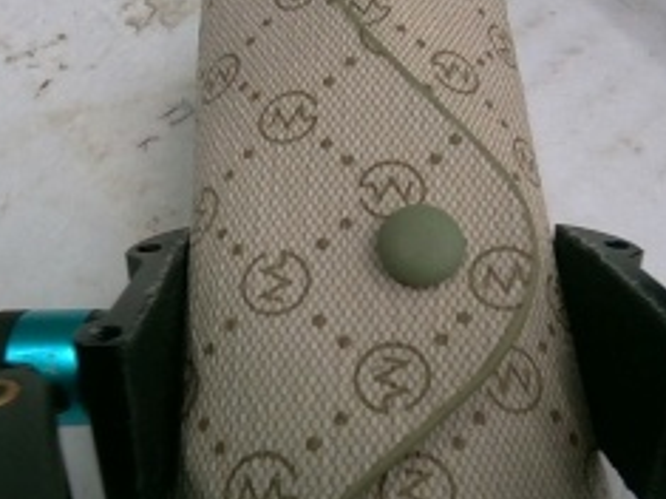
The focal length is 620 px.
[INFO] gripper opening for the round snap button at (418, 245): 1.0 centimeters
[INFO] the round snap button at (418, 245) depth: 7.1 centimeters
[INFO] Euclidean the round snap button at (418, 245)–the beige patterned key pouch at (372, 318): 1.0 centimeters
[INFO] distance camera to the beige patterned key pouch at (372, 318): 7.1 centimeters
